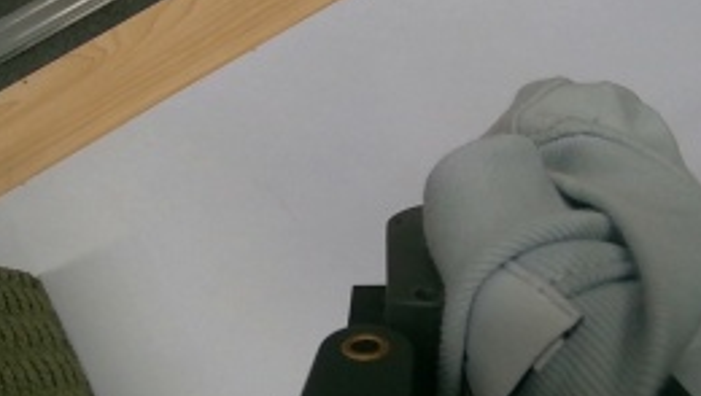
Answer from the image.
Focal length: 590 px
Give a pixel on the cloth, and its distance along the optical axis in mm. -> (570, 262), 72 millimetres
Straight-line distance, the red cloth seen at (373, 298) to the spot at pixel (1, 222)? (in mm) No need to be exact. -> This image doesn't seem to have a red cloth in it.
